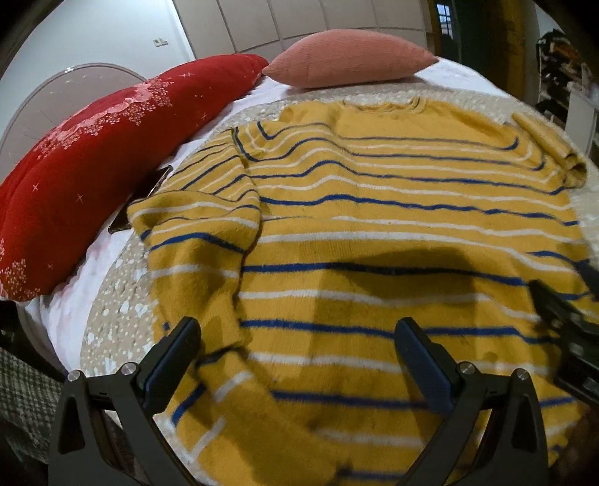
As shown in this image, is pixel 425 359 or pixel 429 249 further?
pixel 429 249

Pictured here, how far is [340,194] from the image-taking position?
0.568 ft

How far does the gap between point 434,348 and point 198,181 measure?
0.813ft

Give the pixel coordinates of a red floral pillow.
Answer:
[86,160]

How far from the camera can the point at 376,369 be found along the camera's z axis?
0.323 ft

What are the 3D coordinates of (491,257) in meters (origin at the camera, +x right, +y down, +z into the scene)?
(0.120, 0.004, 0.105)

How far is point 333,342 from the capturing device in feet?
0.356

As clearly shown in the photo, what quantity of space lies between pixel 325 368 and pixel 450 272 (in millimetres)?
91

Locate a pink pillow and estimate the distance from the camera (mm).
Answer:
[347,56], 372 mm

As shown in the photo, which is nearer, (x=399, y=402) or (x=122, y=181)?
(x=399, y=402)

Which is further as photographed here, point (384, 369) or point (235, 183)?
point (235, 183)

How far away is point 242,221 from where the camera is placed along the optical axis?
150 millimetres

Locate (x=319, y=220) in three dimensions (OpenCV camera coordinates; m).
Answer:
(0.014, -0.020, 0.149)

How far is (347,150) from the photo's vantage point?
22.4 cm

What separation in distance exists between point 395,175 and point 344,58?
1.373 feet

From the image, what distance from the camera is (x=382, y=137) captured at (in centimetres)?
23.0

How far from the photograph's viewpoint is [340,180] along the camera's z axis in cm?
18.1

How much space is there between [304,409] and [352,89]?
0.572 meters

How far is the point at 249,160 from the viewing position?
0.808 ft
